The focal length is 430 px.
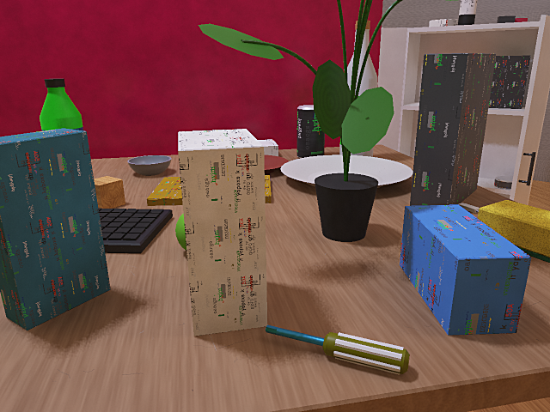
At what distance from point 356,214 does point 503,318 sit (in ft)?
0.706

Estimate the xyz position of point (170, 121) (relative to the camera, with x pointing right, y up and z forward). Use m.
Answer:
(-0.276, 0.224, 1.136)

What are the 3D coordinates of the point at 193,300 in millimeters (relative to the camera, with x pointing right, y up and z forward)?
(-68, -79, 357)

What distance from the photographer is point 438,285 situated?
382mm

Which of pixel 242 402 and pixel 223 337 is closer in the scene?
pixel 242 402

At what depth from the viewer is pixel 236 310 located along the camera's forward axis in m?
0.369

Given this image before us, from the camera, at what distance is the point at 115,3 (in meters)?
1.027

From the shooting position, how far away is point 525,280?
1.151ft

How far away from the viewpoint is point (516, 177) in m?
1.463

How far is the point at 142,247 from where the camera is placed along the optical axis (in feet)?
1.737

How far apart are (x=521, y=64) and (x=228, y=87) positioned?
3.958 feet

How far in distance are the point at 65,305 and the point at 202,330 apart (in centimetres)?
14.1

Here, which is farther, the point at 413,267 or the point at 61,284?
the point at 413,267

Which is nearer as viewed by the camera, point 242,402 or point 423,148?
point 242,402

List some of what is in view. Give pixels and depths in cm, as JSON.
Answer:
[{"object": "box", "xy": [224, 228], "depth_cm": 34.3}, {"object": "screwdriver", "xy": [354, 349], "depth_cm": 32.6}, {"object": "plate", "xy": [357, 166], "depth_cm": 91.2}, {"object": "can", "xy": [308, 133], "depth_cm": 99.0}]

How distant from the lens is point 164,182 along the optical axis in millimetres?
797

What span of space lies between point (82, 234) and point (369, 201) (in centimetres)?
33.2

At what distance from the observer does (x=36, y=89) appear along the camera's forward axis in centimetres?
105.1
